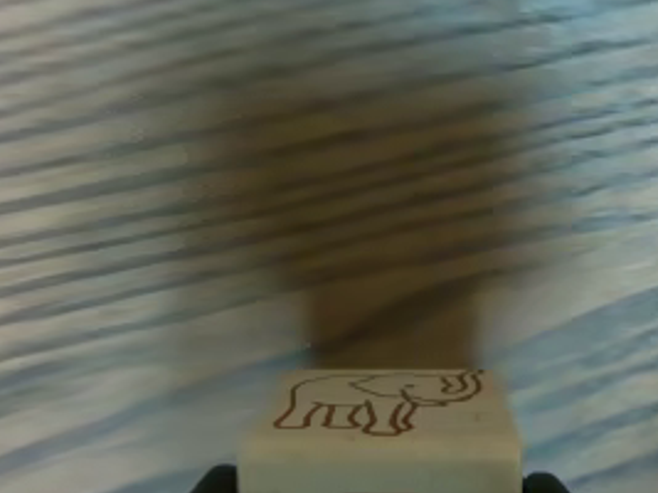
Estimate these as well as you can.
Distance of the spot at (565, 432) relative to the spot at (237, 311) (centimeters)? About 5.7 centimeters apart.
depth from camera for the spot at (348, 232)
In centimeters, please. Roughly 12.6 centimeters.
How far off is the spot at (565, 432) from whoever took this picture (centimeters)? Roughly 12.8 centimeters.
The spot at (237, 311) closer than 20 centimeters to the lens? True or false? True
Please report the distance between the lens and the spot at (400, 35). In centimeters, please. 11.9 centimeters.
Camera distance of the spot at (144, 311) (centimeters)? Somewhere near 13.2 centimeters.
